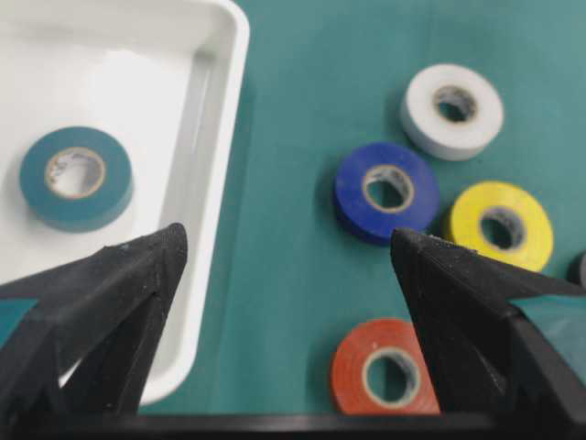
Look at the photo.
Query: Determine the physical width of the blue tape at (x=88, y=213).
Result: Roughly 6.9 centimeters
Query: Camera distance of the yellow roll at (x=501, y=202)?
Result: Roughly 41.4 centimeters
